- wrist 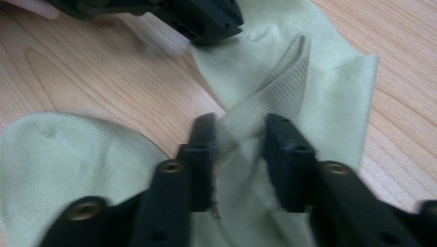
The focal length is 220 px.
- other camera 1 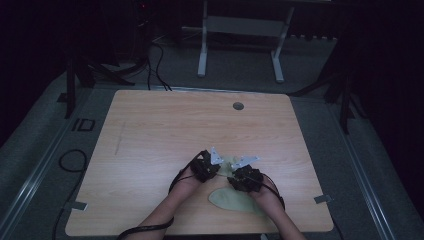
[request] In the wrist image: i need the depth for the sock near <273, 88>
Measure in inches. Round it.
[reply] 4 in.
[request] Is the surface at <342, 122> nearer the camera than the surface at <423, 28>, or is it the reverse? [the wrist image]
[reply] The surface at <342, 122>.
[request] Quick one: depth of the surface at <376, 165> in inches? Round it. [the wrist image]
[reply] 4 in.
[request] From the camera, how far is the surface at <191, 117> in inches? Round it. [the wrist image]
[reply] 5 in.
